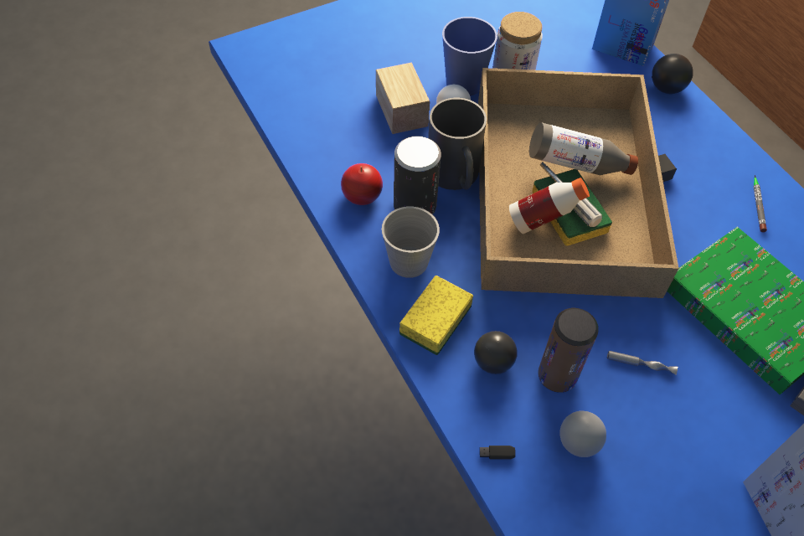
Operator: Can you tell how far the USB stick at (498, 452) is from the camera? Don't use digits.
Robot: one hundred two centimetres
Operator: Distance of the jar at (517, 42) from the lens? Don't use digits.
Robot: one hundred thirty-one centimetres
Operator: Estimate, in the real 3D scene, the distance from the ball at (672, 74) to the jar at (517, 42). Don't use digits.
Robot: twenty-seven centimetres
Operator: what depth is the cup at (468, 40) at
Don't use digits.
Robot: one hundred thirty-eight centimetres
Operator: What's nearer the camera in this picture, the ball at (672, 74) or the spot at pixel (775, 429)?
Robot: the spot at pixel (775, 429)
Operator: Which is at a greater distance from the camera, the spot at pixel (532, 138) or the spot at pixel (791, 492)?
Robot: the spot at pixel (532, 138)
